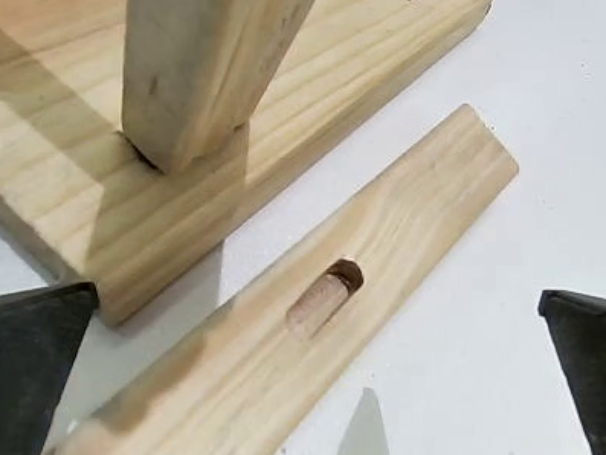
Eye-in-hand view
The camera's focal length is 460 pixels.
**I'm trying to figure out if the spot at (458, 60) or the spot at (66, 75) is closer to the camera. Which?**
The spot at (66, 75)

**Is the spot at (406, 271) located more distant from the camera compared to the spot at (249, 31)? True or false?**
True

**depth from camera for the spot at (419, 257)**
Approximately 14.4 centimeters

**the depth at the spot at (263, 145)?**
Approximately 14.2 centimeters

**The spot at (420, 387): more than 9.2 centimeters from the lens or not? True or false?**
True

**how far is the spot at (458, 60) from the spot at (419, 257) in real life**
Approximately 14.3 centimeters

